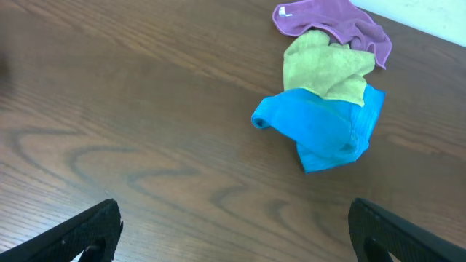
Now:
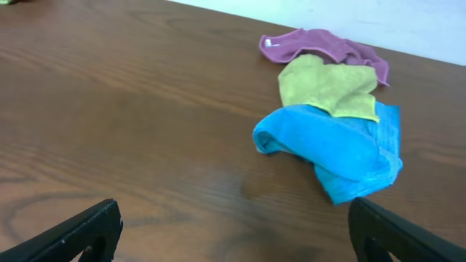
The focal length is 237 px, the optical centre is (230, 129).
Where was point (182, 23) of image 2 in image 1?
out of view
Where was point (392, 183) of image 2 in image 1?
[355, 160]
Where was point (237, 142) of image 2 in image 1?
[239, 114]
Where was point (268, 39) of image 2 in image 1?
[282, 6]
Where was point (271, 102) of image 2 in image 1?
[274, 77]
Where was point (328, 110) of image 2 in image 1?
[320, 95]
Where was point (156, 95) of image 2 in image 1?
[174, 64]
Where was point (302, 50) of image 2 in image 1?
[311, 27]
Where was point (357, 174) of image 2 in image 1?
[329, 152]
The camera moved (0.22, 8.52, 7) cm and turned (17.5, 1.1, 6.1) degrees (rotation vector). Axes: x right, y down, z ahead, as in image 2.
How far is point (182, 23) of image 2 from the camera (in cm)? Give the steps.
Same point in image 1: out of view, so can't triangulate
Depth ≈ 55.4 cm
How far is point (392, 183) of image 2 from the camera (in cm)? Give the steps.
Same point in image 1: (355, 160)
Lens distortion: small
Corrected for the turn = (355, 160) rotated by (-17.5, -1.1, -6.1) degrees = (366, 223)
Parallax in y = 223 − 183 = 40 px
Pixels from centre = 223 − 129 = 94 px
Depth = (focal length × move down − pixels from centre × move ahead) ÷ parallax = (237 × 8.52 − 94 × 7) ÷ 40 = (2019.24 − 658) ÷ 40 = 1361.24 ÷ 40 = 34.0 cm
